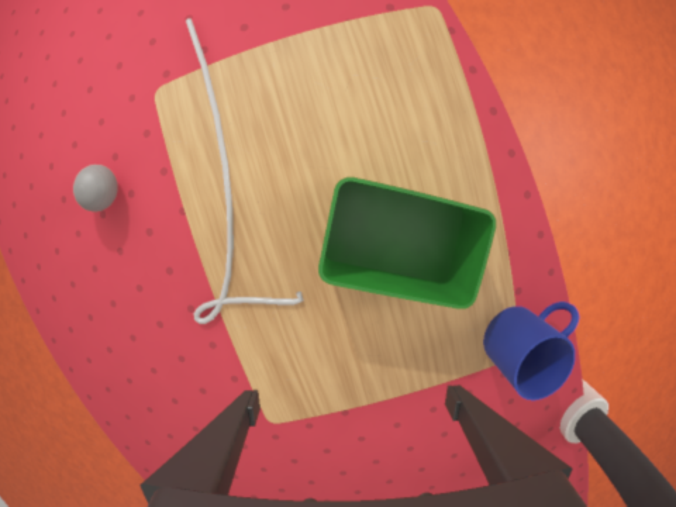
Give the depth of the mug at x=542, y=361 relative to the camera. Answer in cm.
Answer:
About 37.8 cm
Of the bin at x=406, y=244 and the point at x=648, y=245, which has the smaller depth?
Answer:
The bin at x=406, y=244
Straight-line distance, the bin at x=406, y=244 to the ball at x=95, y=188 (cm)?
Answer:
About 35.5 cm
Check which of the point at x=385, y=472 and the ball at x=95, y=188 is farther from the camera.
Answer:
The point at x=385, y=472
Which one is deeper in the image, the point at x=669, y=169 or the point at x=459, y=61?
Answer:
The point at x=669, y=169
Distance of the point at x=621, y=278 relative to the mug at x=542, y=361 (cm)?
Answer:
About 153.2 cm
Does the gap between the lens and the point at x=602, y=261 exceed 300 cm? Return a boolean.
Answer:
False
